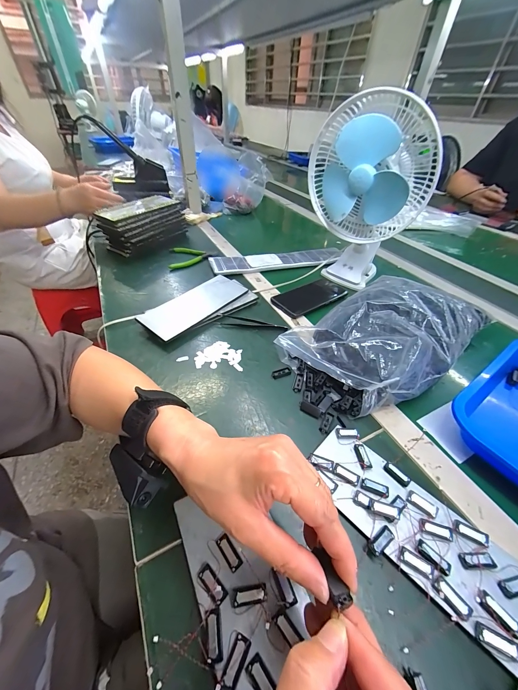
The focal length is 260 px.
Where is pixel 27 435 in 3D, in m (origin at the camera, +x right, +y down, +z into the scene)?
(-0.224, 0.088, 0.251)

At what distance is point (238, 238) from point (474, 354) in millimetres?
779

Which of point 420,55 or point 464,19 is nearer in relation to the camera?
point 464,19

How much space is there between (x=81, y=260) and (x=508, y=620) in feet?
4.083

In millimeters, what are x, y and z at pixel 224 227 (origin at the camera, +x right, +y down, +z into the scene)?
(-125, -424, 936)

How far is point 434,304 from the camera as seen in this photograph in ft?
1.347

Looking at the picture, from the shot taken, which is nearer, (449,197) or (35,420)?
(35,420)

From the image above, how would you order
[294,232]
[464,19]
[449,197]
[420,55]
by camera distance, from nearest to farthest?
[294,232]
[449,197]
[464,19]
[420,55]

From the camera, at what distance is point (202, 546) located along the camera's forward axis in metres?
0.234

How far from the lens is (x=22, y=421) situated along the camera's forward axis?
24.2cm

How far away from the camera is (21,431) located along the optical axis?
0.245 meters

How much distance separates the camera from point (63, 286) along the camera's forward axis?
0.996 meters

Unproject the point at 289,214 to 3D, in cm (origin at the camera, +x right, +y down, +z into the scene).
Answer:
(11.3, -48.4, 95.9)

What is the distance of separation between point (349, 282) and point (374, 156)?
233 millimetres

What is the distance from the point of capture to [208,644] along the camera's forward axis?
0.189 meters

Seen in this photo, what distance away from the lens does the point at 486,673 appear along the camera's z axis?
19.1 centimetres

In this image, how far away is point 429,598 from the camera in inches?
8.53

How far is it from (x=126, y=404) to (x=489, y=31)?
2.827 meters

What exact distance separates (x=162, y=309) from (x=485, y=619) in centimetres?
52.3

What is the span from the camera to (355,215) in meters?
0.505

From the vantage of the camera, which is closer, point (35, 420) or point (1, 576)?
point (1, 576)

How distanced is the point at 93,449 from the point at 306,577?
3.693ft

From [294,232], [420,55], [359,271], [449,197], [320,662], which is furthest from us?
[420,55]
